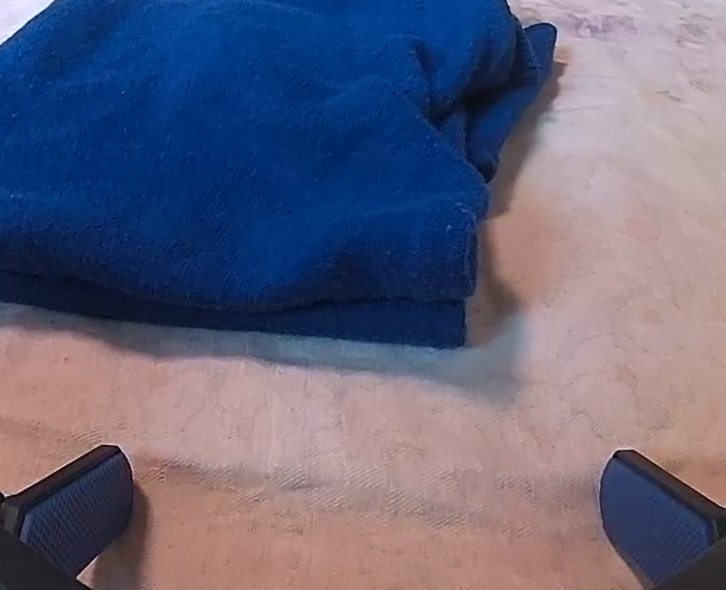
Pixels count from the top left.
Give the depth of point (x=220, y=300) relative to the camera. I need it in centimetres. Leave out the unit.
16
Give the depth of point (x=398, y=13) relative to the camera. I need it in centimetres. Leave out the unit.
27
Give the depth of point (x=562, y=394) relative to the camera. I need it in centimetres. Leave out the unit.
15
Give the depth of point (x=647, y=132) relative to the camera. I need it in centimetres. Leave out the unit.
25
